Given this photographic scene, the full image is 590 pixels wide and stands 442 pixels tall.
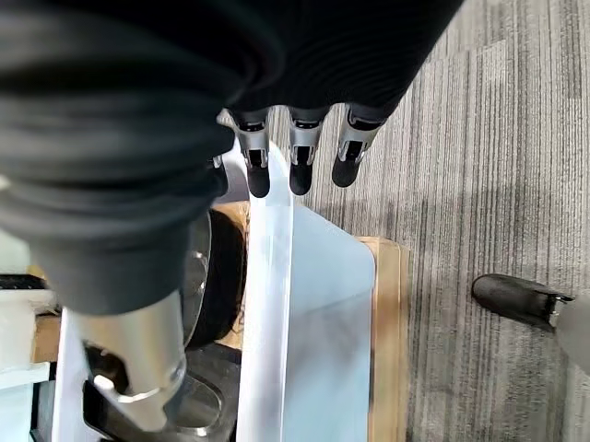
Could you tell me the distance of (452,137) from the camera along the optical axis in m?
0.589

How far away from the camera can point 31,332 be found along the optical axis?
1374 mm

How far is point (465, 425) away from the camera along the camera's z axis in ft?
1.692

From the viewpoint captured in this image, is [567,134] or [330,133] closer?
[567,134]

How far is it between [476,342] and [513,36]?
585 millimetres

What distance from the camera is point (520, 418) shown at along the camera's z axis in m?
0.475

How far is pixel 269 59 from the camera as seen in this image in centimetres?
6.2

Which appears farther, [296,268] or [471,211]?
[471,211]

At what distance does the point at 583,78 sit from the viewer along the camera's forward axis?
1.622ft

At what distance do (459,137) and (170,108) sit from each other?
2.205ft

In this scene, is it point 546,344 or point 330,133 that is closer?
point 546,344

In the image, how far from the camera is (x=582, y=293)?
45.6cm

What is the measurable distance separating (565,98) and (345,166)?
61.9 cm

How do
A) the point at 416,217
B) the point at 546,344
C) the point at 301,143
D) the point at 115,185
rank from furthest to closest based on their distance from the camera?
the point at 416,217, the point at 546,344, the point at 301,143, the point at 115,185

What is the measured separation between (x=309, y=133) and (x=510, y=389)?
59.8cm

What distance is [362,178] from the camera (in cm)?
68.2

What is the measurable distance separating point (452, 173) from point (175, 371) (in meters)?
0.643

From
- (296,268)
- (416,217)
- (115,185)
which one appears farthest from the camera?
(416,217)

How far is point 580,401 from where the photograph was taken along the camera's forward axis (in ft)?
1.428

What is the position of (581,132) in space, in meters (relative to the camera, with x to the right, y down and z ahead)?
(0.510, -0.174, 0.487)

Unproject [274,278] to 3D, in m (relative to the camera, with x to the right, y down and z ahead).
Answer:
(-0.004, 0.027, 0.181)

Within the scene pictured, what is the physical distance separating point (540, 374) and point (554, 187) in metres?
0.312

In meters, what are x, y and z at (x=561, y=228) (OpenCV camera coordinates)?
(0.468, -0.010, 0.483)
